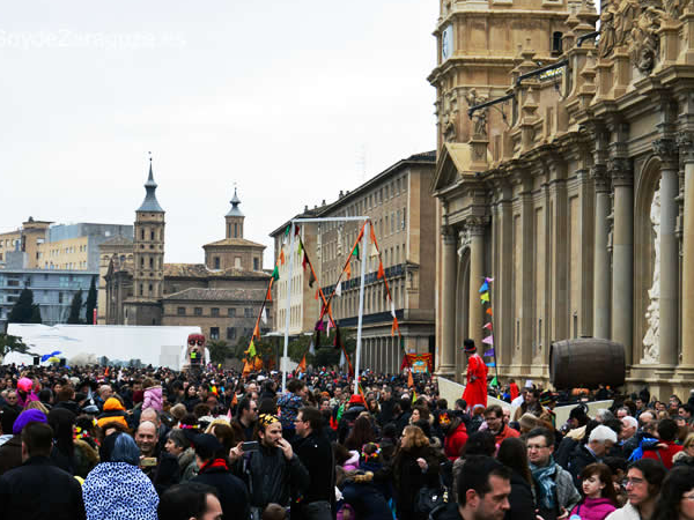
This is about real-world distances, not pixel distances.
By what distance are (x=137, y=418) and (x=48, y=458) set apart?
9.15 m

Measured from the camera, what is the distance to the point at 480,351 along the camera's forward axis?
6045cm

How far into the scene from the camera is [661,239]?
38.4 metres

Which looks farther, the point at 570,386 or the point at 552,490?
the point at 570,386

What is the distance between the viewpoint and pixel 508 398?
4062cm

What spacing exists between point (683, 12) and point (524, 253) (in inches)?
705

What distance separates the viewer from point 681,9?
37869 mm

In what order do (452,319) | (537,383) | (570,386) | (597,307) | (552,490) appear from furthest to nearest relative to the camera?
1. (452,319)
2. (537,383)
3. (597,307)
4. (570,386)
5. (552,490)

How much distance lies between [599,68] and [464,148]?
1938 cm

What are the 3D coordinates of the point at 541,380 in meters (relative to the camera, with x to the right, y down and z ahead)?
(6.52, 4.04, 51.49)

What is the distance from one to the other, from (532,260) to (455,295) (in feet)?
35.3

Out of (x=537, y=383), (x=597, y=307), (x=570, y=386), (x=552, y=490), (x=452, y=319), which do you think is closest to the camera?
(x=552, y=490)

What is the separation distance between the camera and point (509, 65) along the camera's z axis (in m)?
66.4

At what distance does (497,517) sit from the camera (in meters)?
7.54

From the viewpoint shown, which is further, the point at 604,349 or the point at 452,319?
the point at 452,319

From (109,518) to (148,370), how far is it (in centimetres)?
5942

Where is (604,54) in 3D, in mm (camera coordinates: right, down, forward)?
(7324, -5843, 43819)

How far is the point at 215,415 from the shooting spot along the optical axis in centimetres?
2033

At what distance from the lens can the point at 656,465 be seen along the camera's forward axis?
9221mm

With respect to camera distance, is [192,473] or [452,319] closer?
[192,473]

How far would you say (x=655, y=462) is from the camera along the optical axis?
9.24 meters

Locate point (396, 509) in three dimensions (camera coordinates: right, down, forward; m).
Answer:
(0.44, 2.25, 13.90)

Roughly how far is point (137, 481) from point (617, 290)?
3354 centimetres
